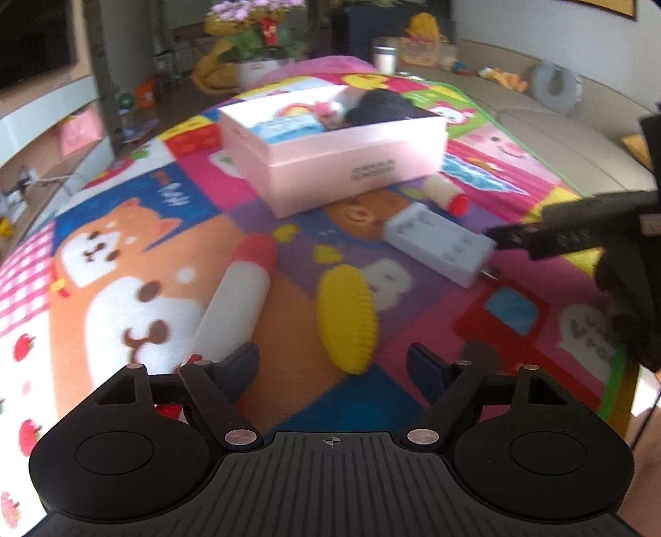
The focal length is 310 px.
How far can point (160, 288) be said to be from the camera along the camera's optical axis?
211 mm

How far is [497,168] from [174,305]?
1.431ft

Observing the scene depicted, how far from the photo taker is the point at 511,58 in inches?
55.30

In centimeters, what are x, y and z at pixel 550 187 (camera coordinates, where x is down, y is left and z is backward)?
(-12.1, -31.1, -34.7)

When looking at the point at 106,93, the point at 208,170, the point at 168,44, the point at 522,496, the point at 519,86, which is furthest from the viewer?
the point at 168,44

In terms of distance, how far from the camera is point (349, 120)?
0.319m

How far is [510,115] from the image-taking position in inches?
40.50

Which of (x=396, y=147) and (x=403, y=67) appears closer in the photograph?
(x=396, y=147)

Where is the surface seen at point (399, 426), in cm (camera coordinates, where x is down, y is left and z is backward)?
(7.6, -3.4, -13.9)

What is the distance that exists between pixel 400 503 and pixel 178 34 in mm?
6239

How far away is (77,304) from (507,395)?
0.296 meters

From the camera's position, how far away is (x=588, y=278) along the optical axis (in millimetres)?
204

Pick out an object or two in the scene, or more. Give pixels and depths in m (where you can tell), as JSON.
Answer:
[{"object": "charger", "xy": [437, 244], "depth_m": 0.219}, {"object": "yellow toy corn", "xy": [347, 318], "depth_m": 0.156}, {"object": "red cap", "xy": [255, 249]}, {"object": "colourful mat", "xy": [123, 256], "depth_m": 0.238}]

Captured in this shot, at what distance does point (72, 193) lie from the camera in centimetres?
119.6

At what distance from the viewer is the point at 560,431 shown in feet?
0.170

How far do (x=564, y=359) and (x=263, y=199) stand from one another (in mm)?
285

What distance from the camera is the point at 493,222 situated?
26.1cm

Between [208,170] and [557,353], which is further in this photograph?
[208,170]
